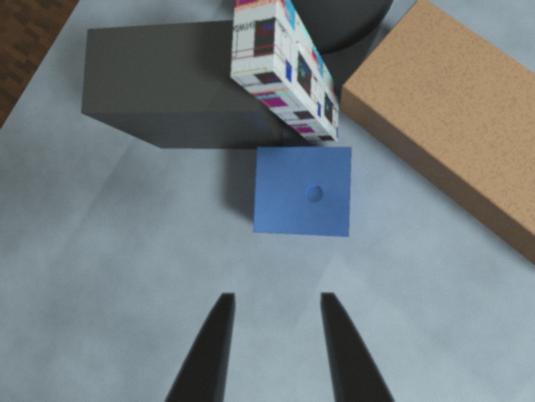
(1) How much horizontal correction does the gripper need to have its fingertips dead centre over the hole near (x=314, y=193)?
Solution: About 0.044 metres
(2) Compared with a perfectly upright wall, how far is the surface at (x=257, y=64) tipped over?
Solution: About 77 deg
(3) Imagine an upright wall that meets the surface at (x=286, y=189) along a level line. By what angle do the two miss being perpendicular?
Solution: About 0 deg
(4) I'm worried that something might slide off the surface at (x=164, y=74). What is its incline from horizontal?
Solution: About 0 deg
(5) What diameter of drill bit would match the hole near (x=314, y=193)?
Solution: About 0.011 metres
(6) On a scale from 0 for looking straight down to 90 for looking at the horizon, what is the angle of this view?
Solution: About 11 deg
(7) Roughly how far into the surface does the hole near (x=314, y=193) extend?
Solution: About 0.005 metres
